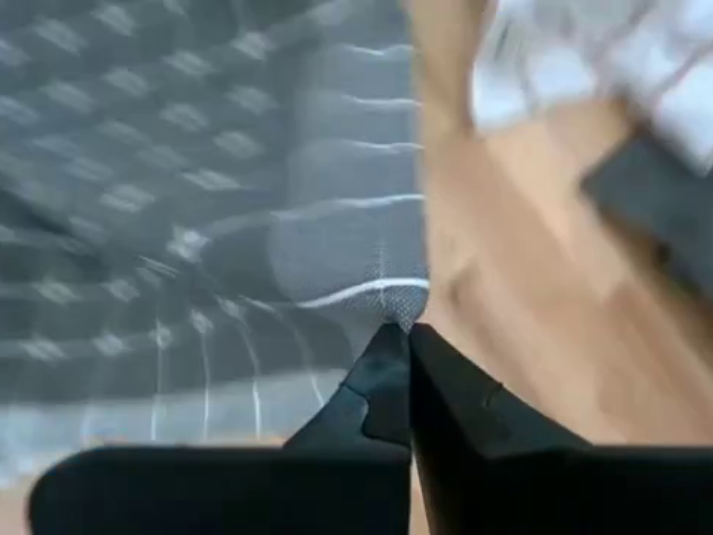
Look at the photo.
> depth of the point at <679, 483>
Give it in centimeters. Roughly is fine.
3 centimeters
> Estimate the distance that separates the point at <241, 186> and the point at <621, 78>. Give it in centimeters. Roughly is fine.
28 centimeters
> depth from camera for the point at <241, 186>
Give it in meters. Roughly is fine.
0.26 meters
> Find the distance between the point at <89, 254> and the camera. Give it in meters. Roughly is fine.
0.27 meters
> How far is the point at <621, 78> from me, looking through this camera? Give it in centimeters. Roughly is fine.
34 centimeters
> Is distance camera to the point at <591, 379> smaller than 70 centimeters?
yes
